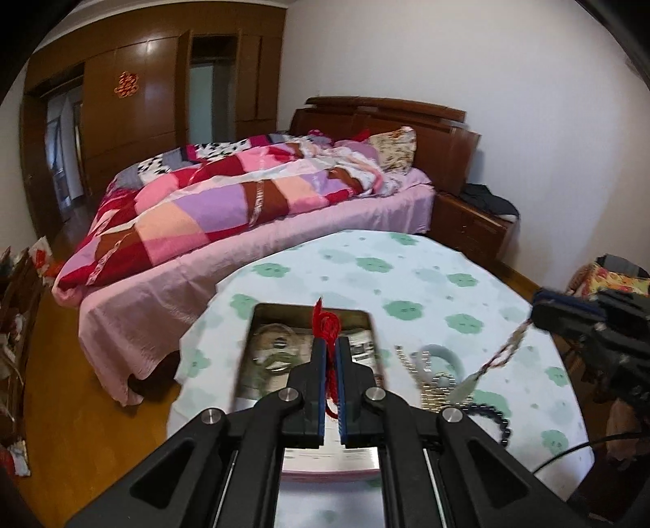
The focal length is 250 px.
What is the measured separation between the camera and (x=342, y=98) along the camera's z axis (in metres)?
1.94

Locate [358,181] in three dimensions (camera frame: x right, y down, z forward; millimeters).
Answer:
(162, -509, 1214)

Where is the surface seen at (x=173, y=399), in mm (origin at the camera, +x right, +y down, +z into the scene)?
(-599, 465, 753)

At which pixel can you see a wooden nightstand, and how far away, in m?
[471, 228], 1.335 m

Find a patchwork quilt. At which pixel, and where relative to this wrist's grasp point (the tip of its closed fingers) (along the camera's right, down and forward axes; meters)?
(228, 204), offset (-0.347, -0.300, 0.666)

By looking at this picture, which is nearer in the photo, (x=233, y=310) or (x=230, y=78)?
(x=233, y=310)

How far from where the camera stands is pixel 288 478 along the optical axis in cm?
16.4

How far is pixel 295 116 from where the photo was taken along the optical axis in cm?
242.2

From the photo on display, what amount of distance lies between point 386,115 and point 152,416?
7.855 ft

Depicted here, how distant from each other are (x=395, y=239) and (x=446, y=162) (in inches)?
50.72

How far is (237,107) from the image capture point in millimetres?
2434

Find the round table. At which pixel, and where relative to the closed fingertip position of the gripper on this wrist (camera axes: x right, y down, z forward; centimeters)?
[406,275], offset (14.7, -4.3, 31.9)

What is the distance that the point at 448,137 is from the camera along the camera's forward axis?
1.34 meters

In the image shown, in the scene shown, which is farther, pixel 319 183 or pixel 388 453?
pixel 319 183

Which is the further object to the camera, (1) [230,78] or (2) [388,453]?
(1) [230,78]

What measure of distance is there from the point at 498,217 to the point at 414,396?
1.46 m

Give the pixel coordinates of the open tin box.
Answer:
(365, 320)

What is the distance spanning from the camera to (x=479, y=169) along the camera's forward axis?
143.4 centimetres

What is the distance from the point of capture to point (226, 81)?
2318mm

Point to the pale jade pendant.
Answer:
(467,385)

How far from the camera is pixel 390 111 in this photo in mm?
1651

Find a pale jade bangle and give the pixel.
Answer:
(442, 354)

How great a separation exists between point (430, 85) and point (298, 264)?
77.19 inches
